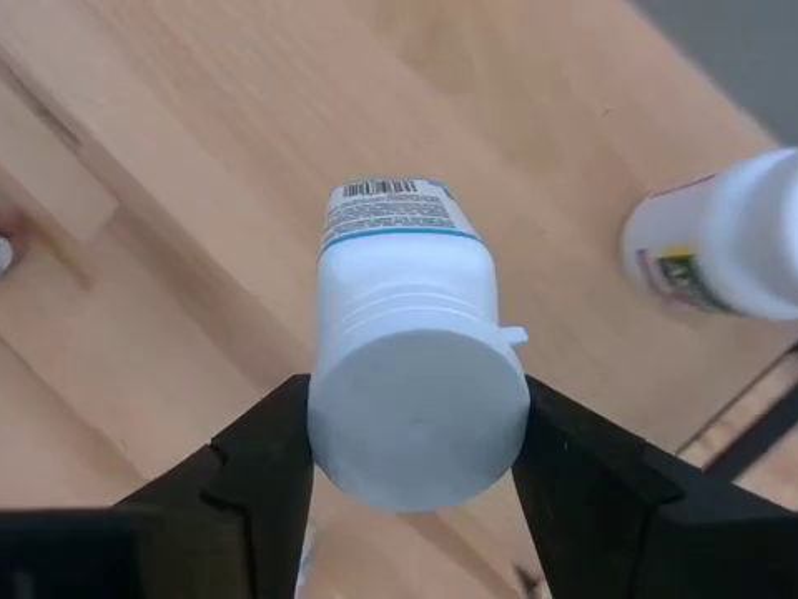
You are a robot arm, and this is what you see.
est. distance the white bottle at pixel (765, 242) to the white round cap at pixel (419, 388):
4.3 inches
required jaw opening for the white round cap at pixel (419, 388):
1.4 inches
